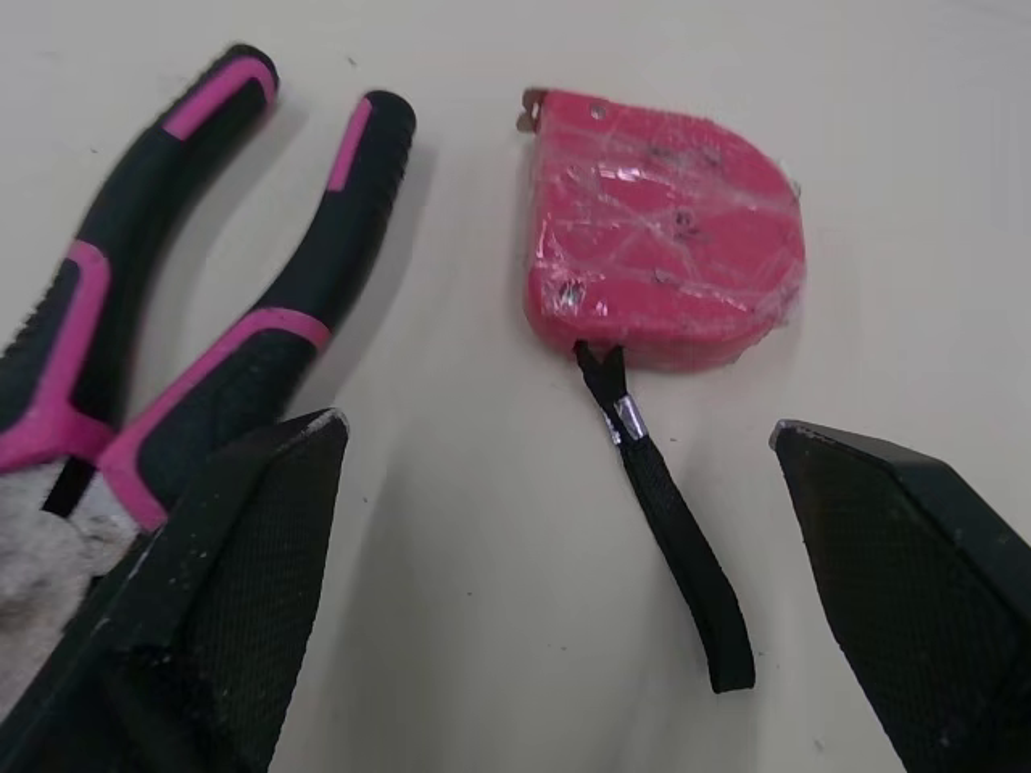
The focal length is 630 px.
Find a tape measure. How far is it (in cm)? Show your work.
Position in the image: (670, 242)
Edge pixels: (530, 225), (802, 242)
Span in pixels = sqrt((802 - 530)**2 + (242 - 225)**2) = 273 px
True span ~ 5.7 cm
Depth = focal length * true span / span in pixels = 630 * 5.7 / 273 = 13.2 cm
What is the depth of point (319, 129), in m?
0.148
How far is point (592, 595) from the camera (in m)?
0.113
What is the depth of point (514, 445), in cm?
12.4
